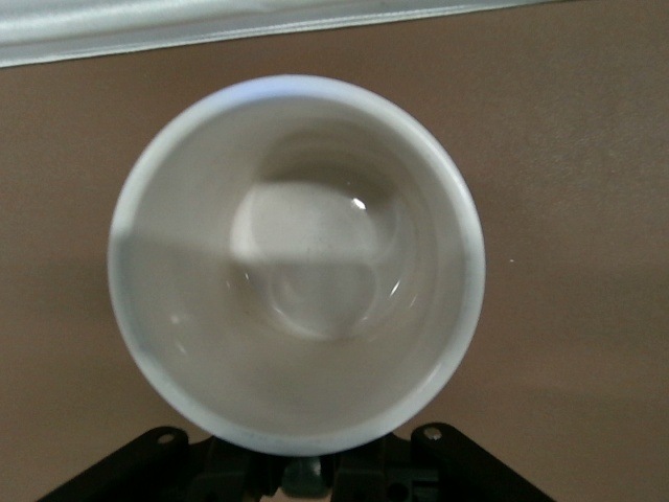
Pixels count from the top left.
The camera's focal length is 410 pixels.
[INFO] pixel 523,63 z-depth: 6.7 in.
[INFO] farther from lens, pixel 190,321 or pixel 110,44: Pixel 110,44.
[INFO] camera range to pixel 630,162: 6.5 in.
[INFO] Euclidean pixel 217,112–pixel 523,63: 5.3 in.
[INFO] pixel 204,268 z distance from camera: 5.8 in.
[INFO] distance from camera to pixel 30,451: 8.4 in.
